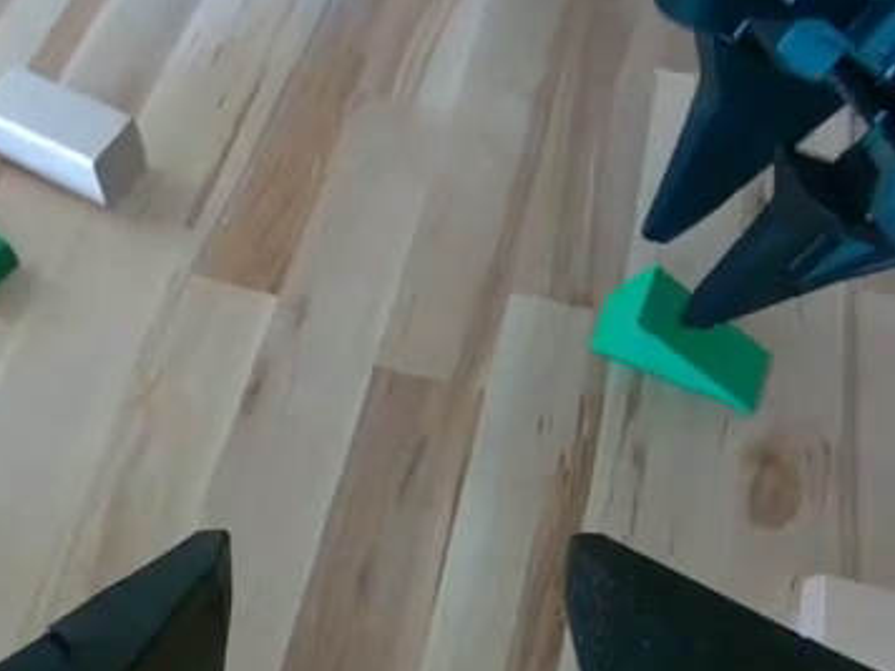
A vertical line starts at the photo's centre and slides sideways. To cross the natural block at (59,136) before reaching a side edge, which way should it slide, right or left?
Left
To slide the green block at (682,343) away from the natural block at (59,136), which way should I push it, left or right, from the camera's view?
Right
